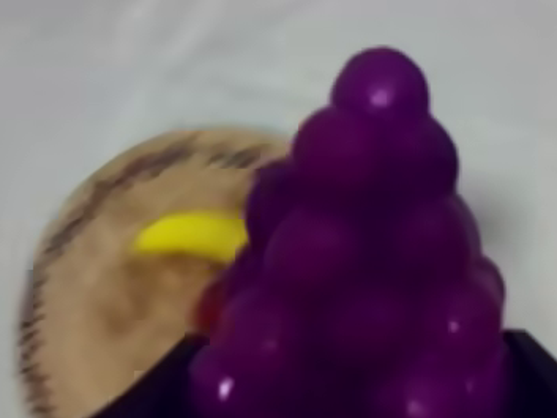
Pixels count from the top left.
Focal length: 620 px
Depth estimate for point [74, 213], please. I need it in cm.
44.7cm.

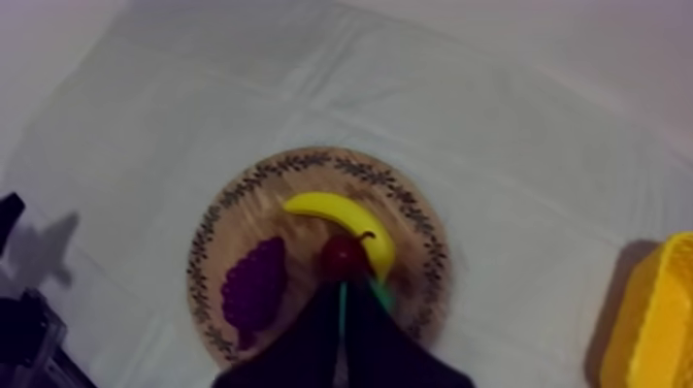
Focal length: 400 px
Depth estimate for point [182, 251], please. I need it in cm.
46.5cm.

